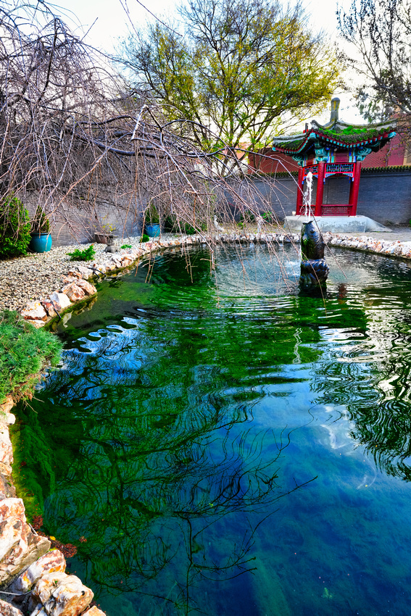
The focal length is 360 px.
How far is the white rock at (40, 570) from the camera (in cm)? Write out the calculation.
Opposite edges: (8, 588), (64, 558)
Real size ~ 33.6 cm
Size in pixels = sqrt((64 - 8)**2 + (588 - 558)**2) = 64 px
Depth = focal length * real size / size in pixels = 360 * 33.6 / 64 = 189.0 cm
